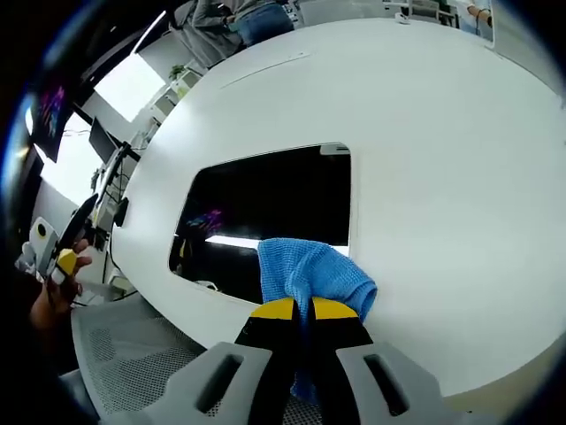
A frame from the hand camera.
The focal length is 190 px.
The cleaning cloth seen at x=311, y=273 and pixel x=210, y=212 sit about 6 in from each other.
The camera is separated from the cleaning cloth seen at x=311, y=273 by 4 in.
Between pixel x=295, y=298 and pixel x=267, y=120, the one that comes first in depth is pixel x=295, y=298.
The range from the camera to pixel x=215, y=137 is 12 in.
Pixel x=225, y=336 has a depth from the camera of 6 in.
